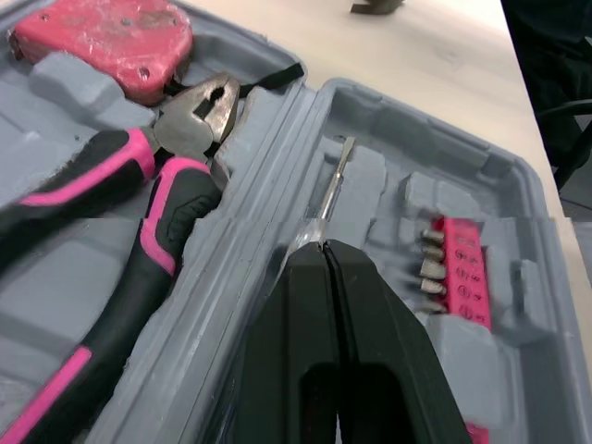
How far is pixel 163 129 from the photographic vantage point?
139mm

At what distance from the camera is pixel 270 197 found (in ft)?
0.430

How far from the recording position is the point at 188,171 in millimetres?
124

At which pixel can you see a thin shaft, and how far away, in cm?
(334,180), 14.9 cm

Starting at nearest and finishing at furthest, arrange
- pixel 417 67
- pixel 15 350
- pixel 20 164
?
pixel 15 350
pixel 20 164
pixel 417 67

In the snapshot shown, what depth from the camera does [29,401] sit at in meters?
0.089

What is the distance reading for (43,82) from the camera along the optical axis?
141 mm

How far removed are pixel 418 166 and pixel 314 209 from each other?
0.247ft

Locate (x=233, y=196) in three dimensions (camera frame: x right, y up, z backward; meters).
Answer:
(-0.021, 0.009, -0.130)

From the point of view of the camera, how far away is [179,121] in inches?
5.62

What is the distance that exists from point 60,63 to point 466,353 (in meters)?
0.182

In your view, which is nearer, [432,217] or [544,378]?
[544,378]

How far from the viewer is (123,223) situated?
119 millimetres

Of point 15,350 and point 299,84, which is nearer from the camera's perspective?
point 15,350

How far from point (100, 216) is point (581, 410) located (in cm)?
16.5

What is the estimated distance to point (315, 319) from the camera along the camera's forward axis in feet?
0.211

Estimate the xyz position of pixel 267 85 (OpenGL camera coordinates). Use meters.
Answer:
(-0.012, 0.064, -0.170)

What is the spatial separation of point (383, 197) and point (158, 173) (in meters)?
0.092
